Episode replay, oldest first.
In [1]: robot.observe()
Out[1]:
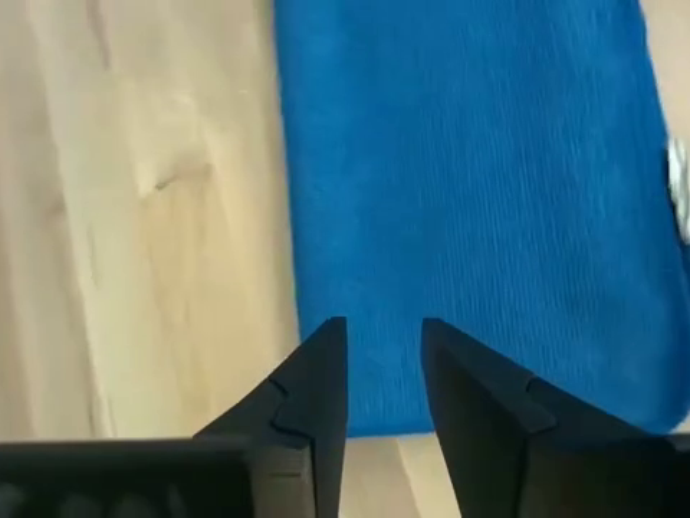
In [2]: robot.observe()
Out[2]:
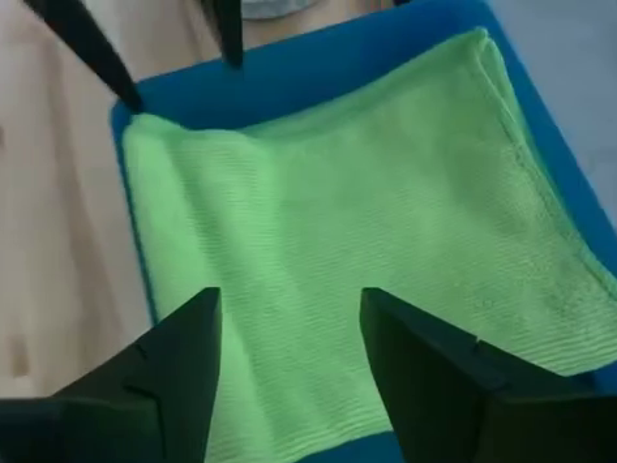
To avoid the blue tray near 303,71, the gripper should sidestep left.
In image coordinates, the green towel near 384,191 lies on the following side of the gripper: right.
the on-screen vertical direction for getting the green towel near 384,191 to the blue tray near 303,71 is up
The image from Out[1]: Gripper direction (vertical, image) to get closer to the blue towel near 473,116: up.
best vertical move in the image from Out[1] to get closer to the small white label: up
